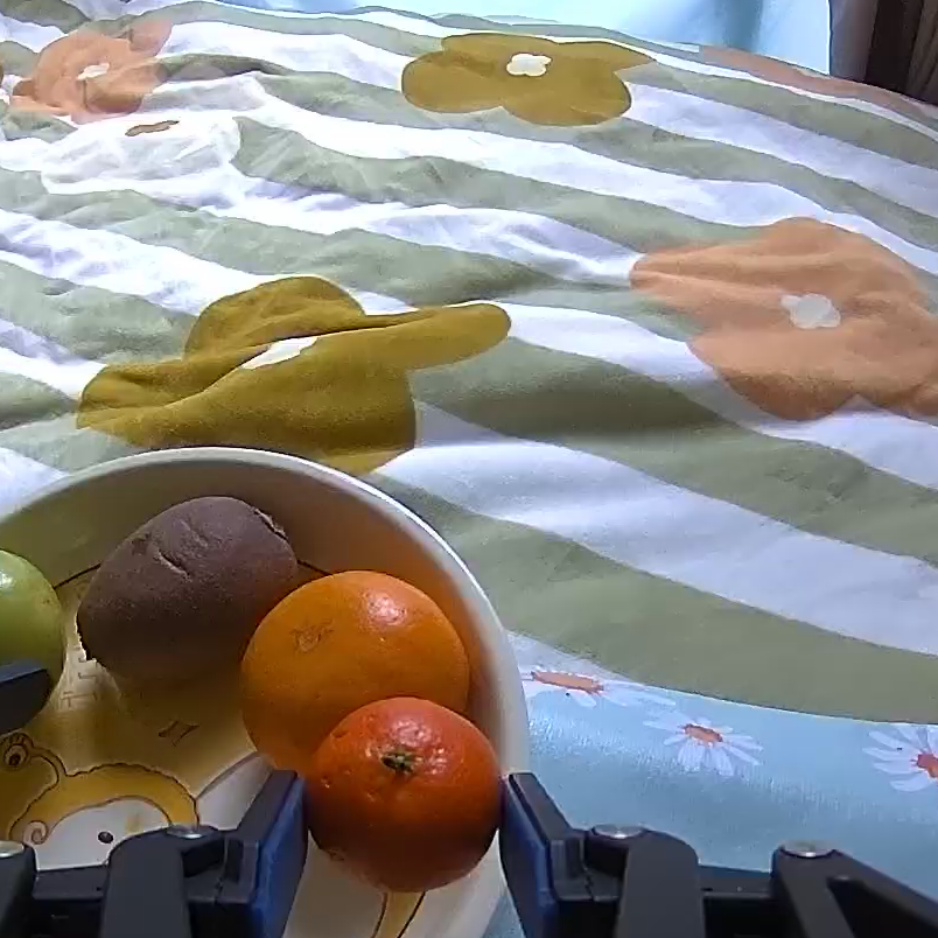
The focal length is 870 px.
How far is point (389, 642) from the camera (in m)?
0.202
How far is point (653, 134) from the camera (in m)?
0.743
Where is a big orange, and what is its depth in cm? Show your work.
Position in the image: (350, 641)
Opposite edges: (241, 701), (449, 623)
Apparent size = sqrt((449 - 241)**2 + (701 - 623)**2) = 222 px
Real size ~ 5.4 cm
Depth = focal length * real size / apparent size = 870 * 5.4 / 222 = 21.2 cm
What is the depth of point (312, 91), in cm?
82.9
